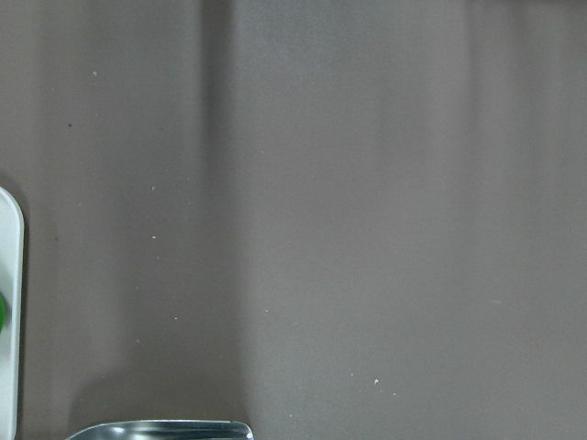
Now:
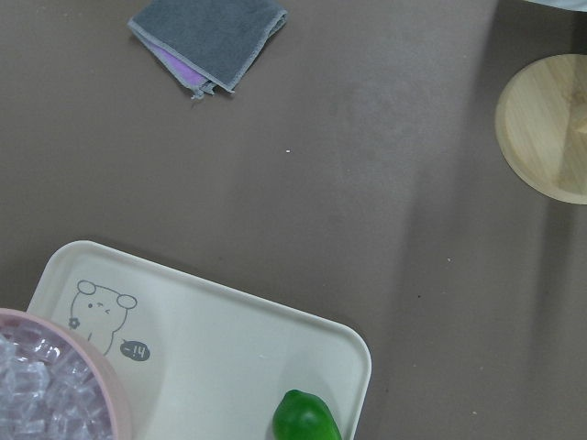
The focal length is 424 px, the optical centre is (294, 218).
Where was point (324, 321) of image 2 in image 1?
out of view
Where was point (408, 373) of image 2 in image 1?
[75, 214]
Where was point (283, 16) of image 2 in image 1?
out of view
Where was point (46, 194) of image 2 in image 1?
out of view
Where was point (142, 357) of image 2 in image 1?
out of view
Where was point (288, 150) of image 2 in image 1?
out of view
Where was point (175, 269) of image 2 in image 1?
out of view
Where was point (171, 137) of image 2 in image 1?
out of view
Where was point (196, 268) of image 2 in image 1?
out of view
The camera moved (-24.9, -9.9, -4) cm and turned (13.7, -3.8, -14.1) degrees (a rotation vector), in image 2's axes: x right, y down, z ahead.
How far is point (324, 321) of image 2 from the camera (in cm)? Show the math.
In image 1: out of view, so can't triangulate
Depth by eye ~ 37.7 cm
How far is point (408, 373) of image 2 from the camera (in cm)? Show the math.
In image 1: (75, 214)
Lens distortion: small
With the camera's turn undone = (75, 214) rotated by (-13.7, 3.8, 14.1) degrees = (102, 265)
Shift in x = 102 - 408 = -306 px
Pixels from centre = 102 - 294 = -192 px
Depth = (focal length * move right - pixels from centre * move ahead) / shift = (424 * (-24.9) - (-192) * (-4)) / (-306) = (-10557.6 - 768) / (-306) = -11325.6 / (-306) = 37.0 cm
